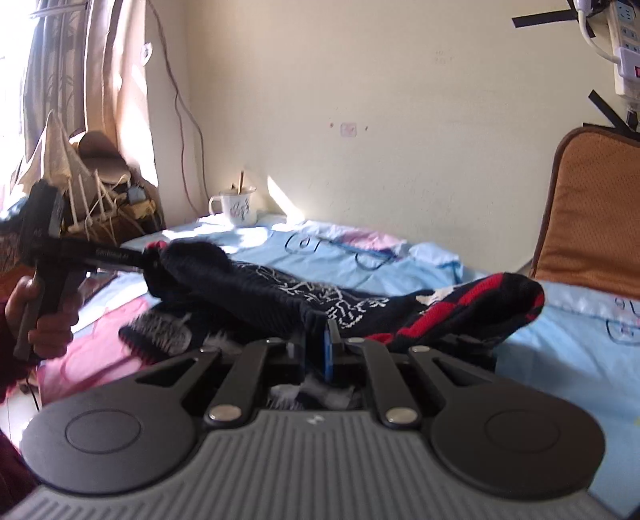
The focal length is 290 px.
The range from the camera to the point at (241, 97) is 65.6 centimeters.
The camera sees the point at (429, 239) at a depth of 50.1 centimeters.
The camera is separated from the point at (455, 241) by 46.7 centimeters.
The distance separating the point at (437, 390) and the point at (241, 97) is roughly 76.5 centimeters.
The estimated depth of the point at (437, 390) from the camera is 6.3 centimeters.
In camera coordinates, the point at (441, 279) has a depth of 37.5 centimeters.
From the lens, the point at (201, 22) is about 63.3 centimeters away.
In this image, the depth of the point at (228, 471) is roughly 4.0 centimeters.
